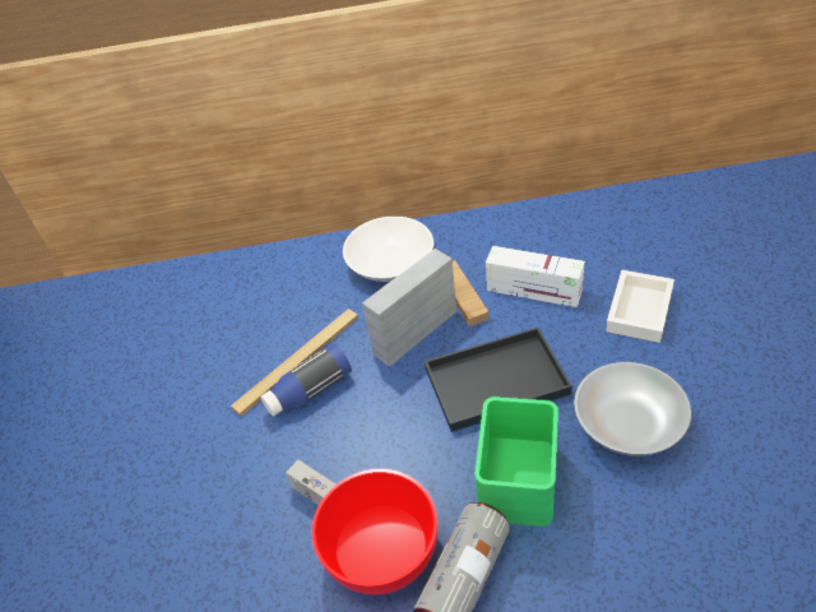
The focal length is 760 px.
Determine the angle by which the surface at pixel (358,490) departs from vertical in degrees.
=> 13 degrees
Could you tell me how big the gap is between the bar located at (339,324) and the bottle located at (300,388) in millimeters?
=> 18 mm
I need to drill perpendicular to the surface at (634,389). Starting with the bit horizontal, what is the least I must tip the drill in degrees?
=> 54 degrees
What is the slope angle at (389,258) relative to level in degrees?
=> 0 degrees
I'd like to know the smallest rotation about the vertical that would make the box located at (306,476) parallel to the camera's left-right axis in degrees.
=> 37 degrees
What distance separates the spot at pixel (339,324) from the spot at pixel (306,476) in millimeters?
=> 261 mm
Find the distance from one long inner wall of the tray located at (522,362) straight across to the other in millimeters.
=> 100 mm
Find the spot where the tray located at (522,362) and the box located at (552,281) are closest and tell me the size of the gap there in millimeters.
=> 64 mm
